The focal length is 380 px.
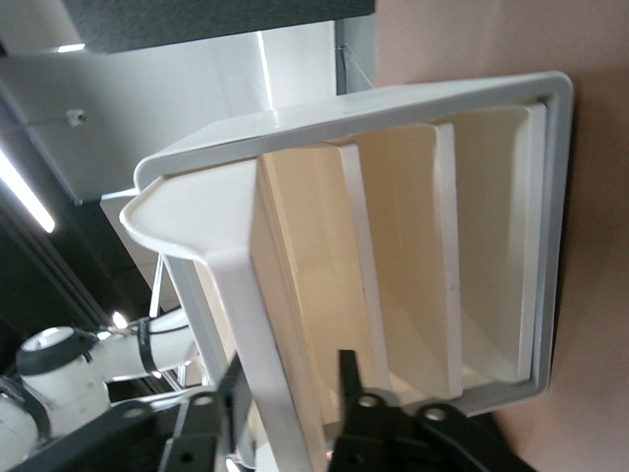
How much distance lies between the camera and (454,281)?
1.001ft

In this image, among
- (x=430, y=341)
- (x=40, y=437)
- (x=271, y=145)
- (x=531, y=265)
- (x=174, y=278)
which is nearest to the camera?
(x=271, y=145)

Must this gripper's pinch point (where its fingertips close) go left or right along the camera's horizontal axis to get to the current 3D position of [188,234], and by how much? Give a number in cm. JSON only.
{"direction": "left", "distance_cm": 4.2}

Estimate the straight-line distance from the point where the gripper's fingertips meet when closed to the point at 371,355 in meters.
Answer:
0.18

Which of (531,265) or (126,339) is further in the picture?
(126,339)

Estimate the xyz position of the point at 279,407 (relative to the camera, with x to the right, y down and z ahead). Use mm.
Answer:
(-15, 64, 146)

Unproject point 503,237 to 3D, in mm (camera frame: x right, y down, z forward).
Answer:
(161, -2, 328)

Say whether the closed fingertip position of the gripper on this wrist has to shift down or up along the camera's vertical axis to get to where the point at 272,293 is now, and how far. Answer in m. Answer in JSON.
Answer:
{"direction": "up", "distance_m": 0.039}

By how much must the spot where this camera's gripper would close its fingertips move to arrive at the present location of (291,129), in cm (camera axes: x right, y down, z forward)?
(-0.6, -13.1, 7.3)

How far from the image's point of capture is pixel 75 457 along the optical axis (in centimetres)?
9.2

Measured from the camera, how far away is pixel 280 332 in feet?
0.53

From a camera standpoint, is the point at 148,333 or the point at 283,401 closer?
the point at 283,401

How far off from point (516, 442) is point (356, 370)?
40.7 centimetres

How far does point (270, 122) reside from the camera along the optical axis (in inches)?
12.23

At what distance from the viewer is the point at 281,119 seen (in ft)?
1.01

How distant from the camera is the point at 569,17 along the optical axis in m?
0.25

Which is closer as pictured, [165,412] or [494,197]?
[165,412]

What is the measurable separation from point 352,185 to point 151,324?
1.513ft

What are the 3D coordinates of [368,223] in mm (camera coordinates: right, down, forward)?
(36, -12, 276)

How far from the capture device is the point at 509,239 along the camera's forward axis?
322 mm

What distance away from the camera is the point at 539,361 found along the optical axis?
0.34 metres

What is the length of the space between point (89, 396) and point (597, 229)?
2.012 feet

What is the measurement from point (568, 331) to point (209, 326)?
0.953 feet

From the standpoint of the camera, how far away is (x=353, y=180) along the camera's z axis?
26.2cm

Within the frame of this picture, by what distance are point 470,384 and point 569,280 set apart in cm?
13.5

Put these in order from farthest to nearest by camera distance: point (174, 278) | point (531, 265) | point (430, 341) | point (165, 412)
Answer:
1. point (430, 341)
2. point (531, 265)
3. point (174, 278)
4. point (165, 412)

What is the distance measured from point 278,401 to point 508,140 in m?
0.25
